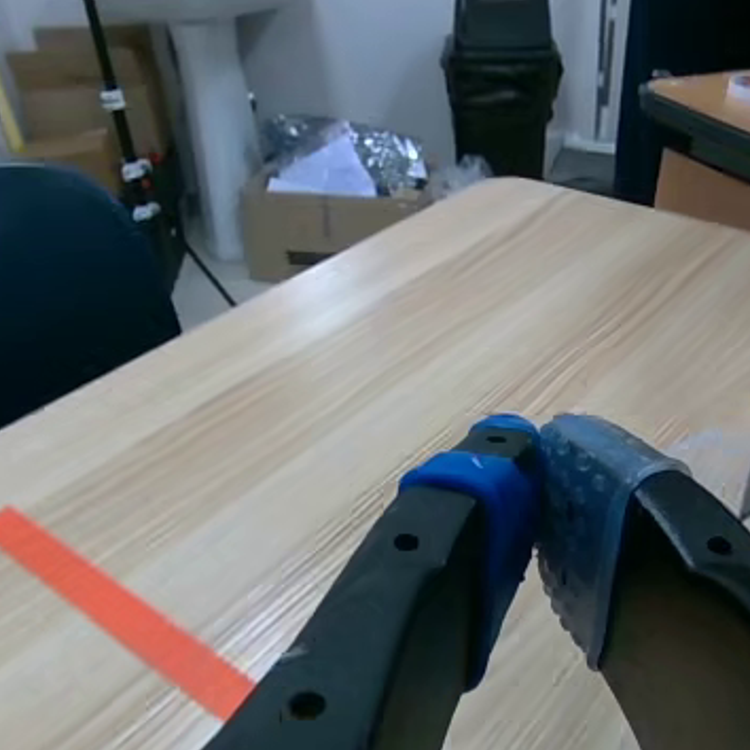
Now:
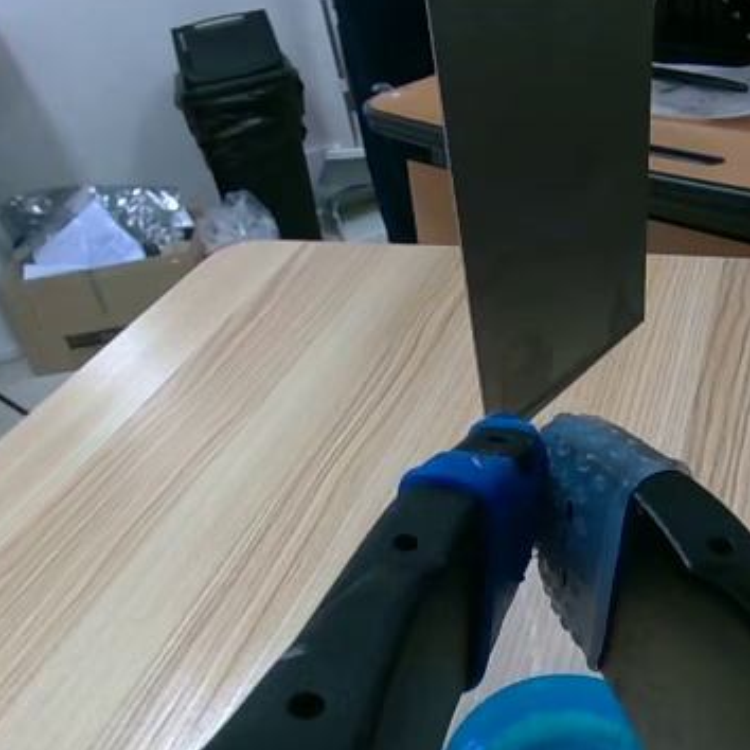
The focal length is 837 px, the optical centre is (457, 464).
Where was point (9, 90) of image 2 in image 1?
[299, 20]
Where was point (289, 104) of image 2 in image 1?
[545, 85]
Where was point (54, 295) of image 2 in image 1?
[287, 211]
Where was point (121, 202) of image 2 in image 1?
[368, 141]
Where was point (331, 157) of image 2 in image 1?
[568, 145]
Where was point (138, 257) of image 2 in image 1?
[370, 194]
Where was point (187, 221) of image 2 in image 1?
[422, 172]
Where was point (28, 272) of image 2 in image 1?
[272, 185]
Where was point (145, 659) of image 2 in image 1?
[387, 467]
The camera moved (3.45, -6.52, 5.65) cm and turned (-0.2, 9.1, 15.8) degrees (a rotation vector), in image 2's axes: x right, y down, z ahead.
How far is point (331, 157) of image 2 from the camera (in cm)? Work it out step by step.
In image 1: (568, 145)
Lens distortion: small
Without the rotation = (568, 145) rotated by (0.2, -9.1, -15.8) degrees = (345, 142)
Shift in y = 142 - 157 = -15 px
Pixels from centre = 142 - 464 = -322 px
Depth = (focal length * move down - pixels from centre * move ahead) / shift = (837 * (-6.52) - (-322) * 5.65) / (-15) = (-5457.24 - (-1819.3)) / (-15) = -3637.94 / (-15) = 242.5 cm
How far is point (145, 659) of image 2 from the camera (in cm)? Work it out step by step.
In image 1: (387, 467)
Lens distortion: small
Without the rotation = (387, 467) rotated by (0.2, -9.1, -15.8) degrees = (255, 502)
Shift in y = 502 - 659 = -157 px
Pixels from centre = 502 - 464 = 38 px
Depth = (focal length * move down - pixels from centre * move ahead) / shift = (837 * (-6.52) - 38 * 5.65) / (-157) = (-5457.24 - 214.7) / (-157) = -5671.94 / (-157) = 36.1 cm
